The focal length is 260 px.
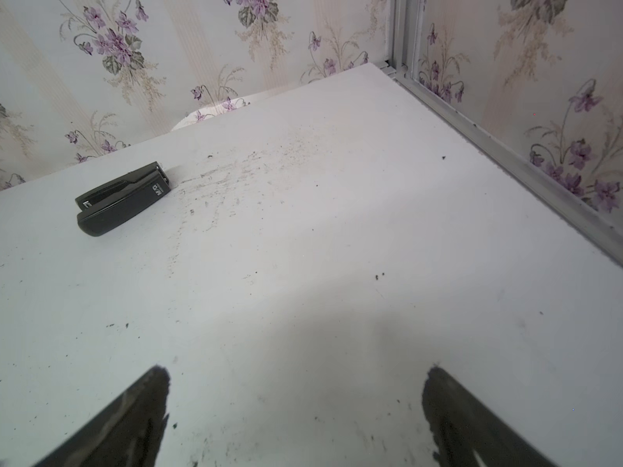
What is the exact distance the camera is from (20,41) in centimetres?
34.9

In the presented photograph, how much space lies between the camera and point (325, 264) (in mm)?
217

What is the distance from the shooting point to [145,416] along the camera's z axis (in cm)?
7.7

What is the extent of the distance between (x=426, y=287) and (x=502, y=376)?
0.059 meters

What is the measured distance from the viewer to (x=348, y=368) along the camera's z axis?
16.6 cm

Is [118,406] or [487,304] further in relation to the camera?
[487,304]

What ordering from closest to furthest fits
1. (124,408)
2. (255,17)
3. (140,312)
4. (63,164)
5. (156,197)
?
1. (124,408)
2. (140,312)
3. (156,197)
4. (255,17)
5. (63,164)

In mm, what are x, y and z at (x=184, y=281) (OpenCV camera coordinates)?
(-116, 40, 229)

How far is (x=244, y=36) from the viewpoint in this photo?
16.71 inches

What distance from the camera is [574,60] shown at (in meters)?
0.252

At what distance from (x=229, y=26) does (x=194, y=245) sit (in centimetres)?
35.7

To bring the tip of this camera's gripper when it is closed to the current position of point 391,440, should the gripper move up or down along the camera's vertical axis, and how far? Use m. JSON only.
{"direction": "down", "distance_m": 0.051}

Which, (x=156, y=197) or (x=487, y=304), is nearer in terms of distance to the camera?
(x=487, y=304)

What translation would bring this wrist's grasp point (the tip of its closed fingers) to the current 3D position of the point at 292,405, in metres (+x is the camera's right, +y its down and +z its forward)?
(-0.005, 0.047, 0.063)

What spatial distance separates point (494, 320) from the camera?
0.565 ft

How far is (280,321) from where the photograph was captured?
0.192m

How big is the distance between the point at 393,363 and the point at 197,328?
14.3 centimetres

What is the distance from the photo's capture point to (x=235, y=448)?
0.485 ft

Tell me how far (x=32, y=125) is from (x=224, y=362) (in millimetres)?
550

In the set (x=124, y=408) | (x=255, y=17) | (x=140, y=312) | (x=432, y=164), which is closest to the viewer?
(x=124, y=408)

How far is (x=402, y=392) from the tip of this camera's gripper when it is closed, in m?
0.091

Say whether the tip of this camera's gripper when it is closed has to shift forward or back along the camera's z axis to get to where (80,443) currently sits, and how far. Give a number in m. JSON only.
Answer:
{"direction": "back", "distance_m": 0.035}

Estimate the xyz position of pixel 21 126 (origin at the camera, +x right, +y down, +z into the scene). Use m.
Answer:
(-0.504, -0.173, 0.410)

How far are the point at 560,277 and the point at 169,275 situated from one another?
298 millimetres

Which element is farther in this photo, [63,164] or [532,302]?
[63,164]

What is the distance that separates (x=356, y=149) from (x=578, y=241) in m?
0.199

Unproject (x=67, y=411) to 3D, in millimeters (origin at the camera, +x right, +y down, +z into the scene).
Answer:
(-175, 118, 173)
